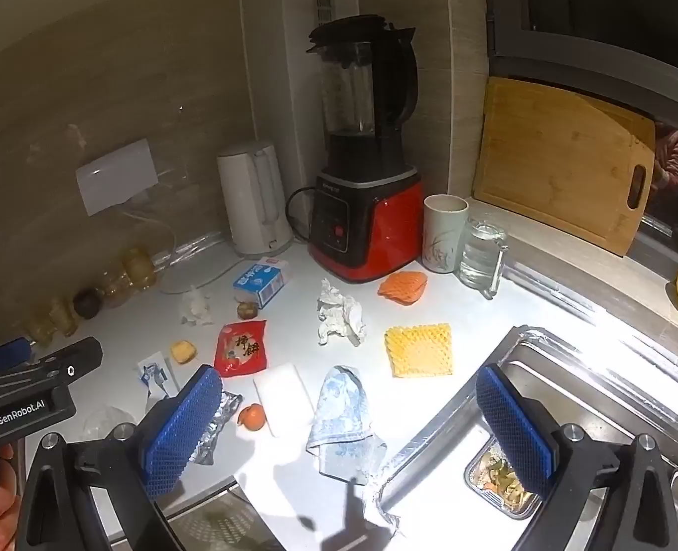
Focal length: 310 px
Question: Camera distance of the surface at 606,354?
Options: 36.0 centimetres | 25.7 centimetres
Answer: 36.0 centimetres

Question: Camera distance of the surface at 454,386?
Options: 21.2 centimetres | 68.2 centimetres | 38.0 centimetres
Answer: 38.0 centimetres

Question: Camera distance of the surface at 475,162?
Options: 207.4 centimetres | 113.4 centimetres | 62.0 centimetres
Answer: 62.0 centimetres

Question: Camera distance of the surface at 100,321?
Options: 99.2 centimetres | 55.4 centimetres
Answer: 55.4 centimetres

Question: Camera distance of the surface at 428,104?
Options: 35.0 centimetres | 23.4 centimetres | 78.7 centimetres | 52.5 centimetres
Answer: 52.5 centimetres

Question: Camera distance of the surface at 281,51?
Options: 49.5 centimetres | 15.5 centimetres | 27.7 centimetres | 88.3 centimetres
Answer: 49.5 centimetres

